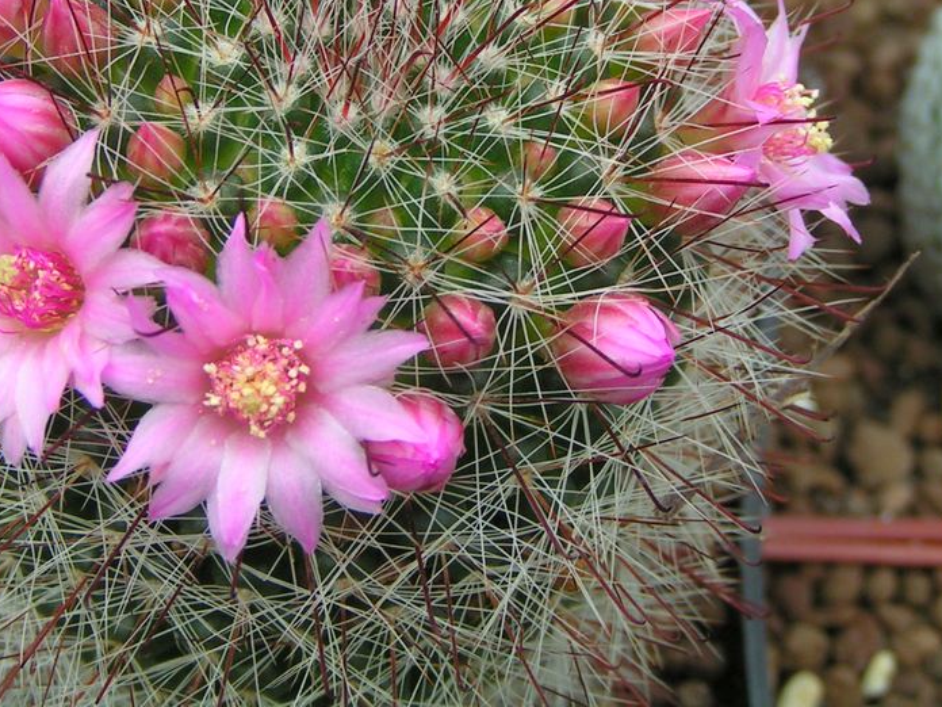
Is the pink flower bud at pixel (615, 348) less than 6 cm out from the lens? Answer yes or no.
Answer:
no
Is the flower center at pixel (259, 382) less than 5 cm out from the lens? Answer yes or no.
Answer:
no
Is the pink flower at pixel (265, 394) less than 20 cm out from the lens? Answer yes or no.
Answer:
yes
